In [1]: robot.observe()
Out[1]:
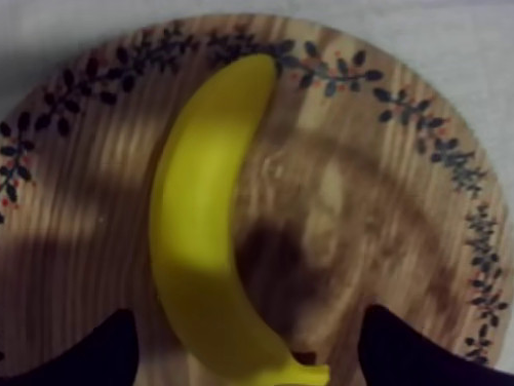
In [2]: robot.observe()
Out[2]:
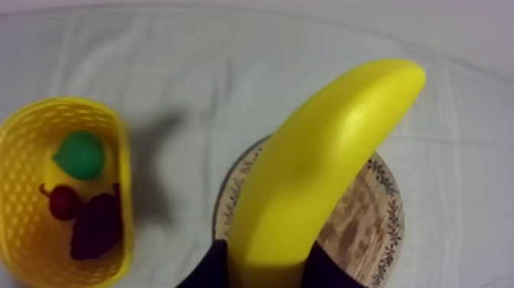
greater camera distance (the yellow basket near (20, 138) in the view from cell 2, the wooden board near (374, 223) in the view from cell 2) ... the wooden board
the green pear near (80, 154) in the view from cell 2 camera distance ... 13 inches
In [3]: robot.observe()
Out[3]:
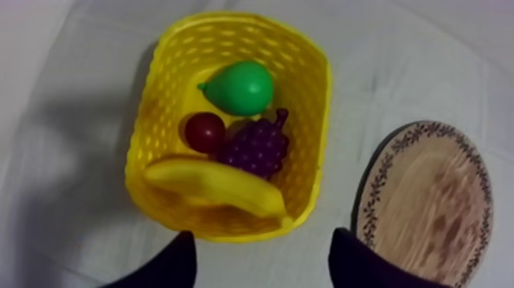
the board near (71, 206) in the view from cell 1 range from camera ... 6 inches
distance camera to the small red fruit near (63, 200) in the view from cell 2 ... 13 inches
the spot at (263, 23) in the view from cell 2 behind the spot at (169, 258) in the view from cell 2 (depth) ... 3 inches
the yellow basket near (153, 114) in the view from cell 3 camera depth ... 11 inches
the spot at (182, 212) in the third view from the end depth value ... 6 inches
